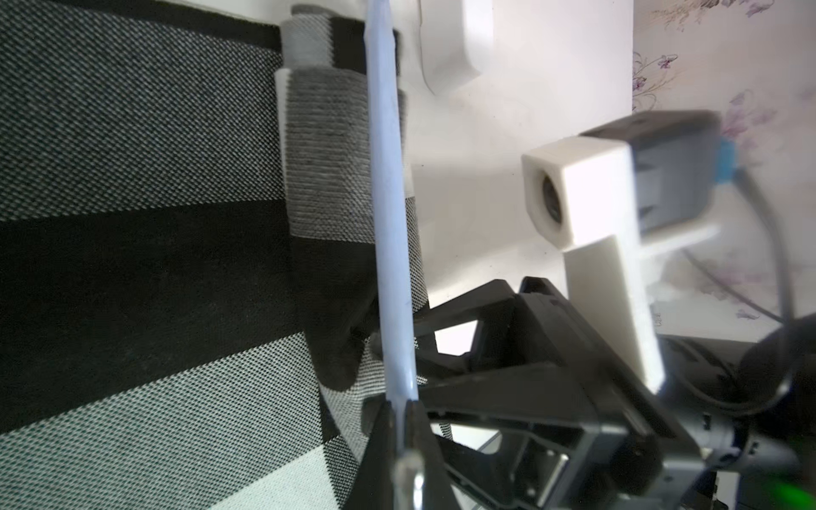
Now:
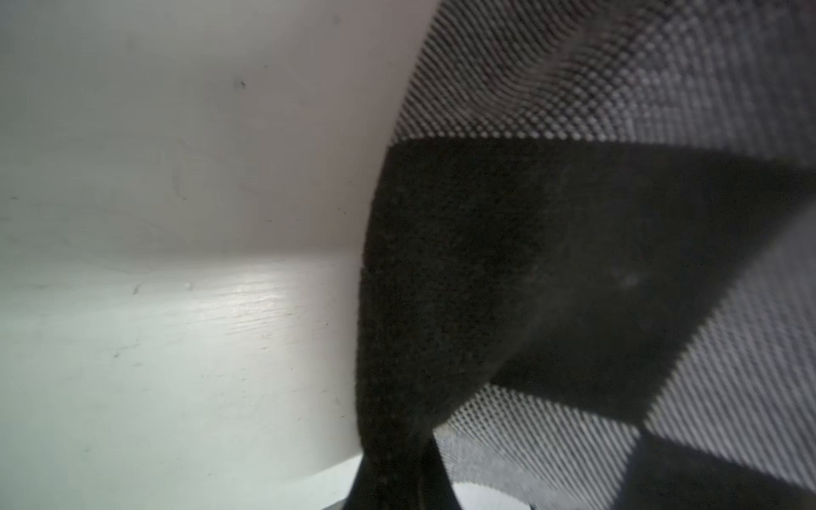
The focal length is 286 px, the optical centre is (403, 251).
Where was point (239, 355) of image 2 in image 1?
out of view
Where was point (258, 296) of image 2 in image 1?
out of view
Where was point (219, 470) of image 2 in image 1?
out of view
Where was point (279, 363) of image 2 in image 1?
out of view
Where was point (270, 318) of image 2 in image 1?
out of view
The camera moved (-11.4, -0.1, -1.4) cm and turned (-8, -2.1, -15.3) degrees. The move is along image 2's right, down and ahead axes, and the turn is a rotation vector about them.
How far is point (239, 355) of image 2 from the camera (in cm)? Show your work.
Same point in image 1: out of view, so can't triangulate
Estimated depth ≈ 12.9 cm
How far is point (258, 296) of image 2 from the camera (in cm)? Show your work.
Same point in image 1: out of view, so can't triangulate
Estimated depth ≈ 12.5 cm
